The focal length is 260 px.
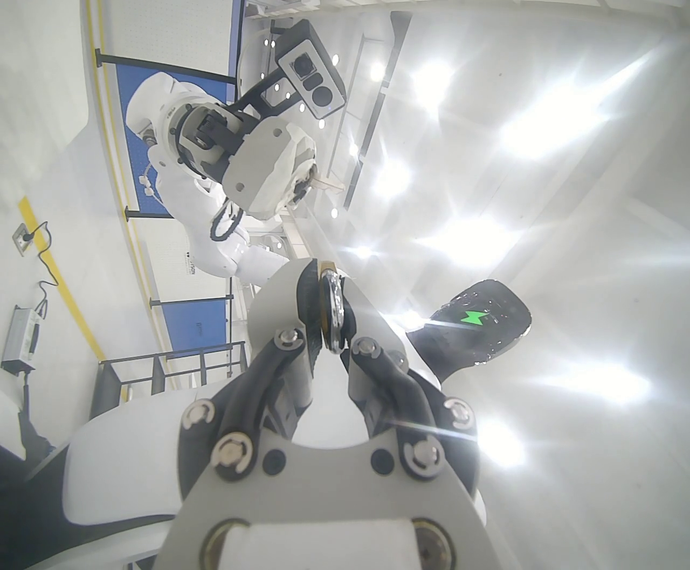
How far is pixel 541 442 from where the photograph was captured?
2995 millimetres

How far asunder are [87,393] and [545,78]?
5.90 m

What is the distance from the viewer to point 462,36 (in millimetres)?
3719

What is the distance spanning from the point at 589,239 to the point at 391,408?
14.867 feet

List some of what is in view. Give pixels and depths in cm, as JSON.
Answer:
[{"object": "padlock", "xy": [329, 315], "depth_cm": 11.3}]

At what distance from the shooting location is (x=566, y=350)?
10.697 ft

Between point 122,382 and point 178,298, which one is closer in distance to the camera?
point 122,382

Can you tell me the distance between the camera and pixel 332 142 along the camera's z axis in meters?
5.99

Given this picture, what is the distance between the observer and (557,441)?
9.517 ft

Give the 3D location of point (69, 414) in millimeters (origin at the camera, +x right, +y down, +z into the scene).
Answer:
(-1537, 752, 1364)

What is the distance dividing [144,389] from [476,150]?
217.95 inches

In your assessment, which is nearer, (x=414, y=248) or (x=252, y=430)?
(x=252, y=430)

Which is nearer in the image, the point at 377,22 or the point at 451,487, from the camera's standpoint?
the point at 451,487

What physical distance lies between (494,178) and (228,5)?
3936 millimetres

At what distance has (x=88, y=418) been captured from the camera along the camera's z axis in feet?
5.21

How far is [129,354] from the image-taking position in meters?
2.62

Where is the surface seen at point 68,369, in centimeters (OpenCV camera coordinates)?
(-158.3, 50.6, 141.8)

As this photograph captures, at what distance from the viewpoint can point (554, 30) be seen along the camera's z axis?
114.82 inches
